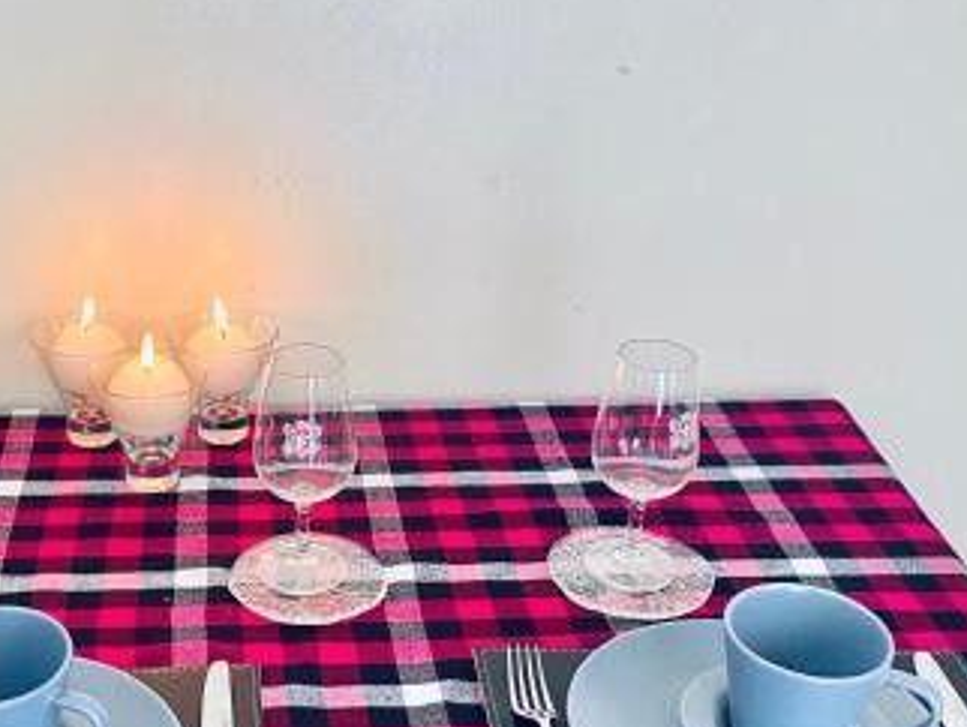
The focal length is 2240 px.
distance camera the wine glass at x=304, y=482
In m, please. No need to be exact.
1.65 m

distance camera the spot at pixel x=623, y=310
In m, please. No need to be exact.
2.00 m

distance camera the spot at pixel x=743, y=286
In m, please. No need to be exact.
1.99 m

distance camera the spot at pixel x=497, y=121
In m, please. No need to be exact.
1.89 m

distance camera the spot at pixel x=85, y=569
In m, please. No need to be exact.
1.67 m

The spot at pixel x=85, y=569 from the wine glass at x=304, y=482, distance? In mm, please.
177 mm

